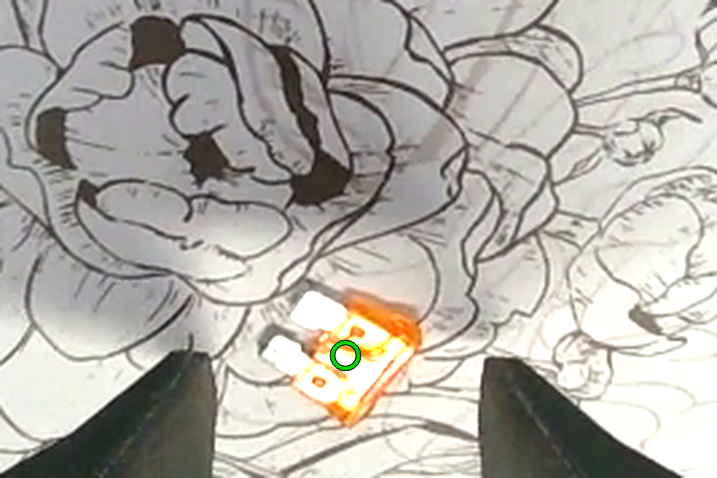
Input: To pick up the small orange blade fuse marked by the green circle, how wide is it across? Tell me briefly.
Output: About 0.8 inches, judging by the image.
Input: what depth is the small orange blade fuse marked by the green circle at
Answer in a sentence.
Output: I'd estimate 6.2 inches.
